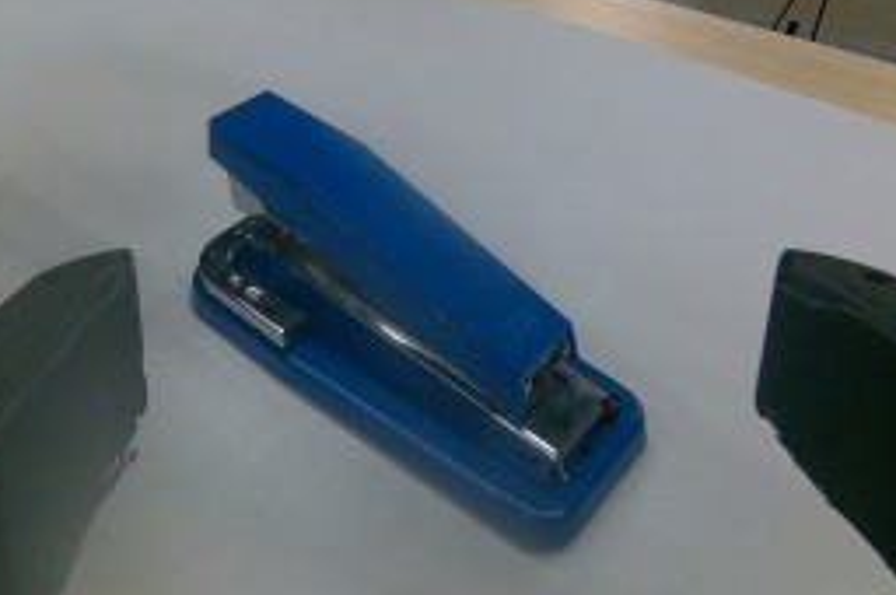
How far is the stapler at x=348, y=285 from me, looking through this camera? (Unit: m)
0.202 m.
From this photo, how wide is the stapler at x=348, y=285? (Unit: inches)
2.3 in.
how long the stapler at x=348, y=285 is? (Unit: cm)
12.8 cm.
